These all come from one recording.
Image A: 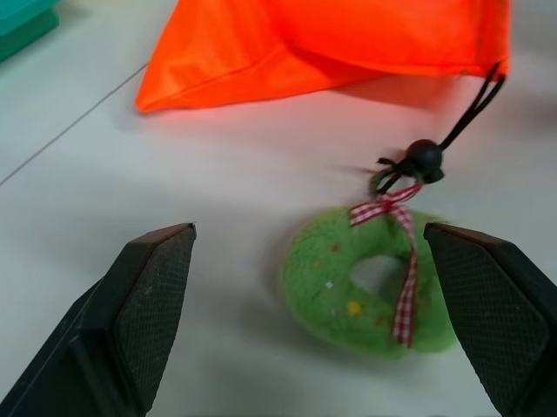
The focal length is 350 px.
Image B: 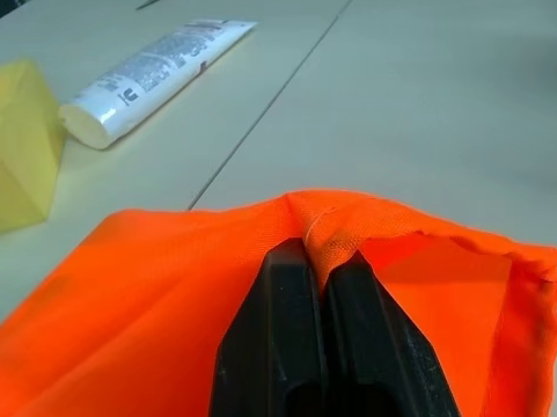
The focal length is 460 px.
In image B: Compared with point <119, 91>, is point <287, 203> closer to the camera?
yes
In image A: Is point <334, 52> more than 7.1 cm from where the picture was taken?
yes
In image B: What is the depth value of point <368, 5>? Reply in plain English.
Looks like 36.0 cm.
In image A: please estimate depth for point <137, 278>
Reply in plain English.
Approximately 6.7 cm.
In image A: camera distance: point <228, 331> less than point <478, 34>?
yes
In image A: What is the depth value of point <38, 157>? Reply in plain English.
Somewhere near 18.6 cm.
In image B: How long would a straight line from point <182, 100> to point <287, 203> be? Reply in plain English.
The distance is about 20.6 cm.
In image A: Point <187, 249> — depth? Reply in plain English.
9.9 cm from the camera.
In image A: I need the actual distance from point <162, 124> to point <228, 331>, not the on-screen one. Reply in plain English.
It's about 12.6 cm.
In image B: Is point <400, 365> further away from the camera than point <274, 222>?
no
